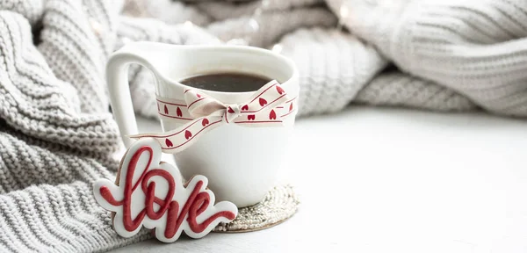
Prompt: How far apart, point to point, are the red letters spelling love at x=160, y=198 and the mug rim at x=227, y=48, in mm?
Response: 113mm.

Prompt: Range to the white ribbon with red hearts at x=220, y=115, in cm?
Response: 56.7cm.

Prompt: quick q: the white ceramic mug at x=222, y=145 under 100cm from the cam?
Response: Yes.

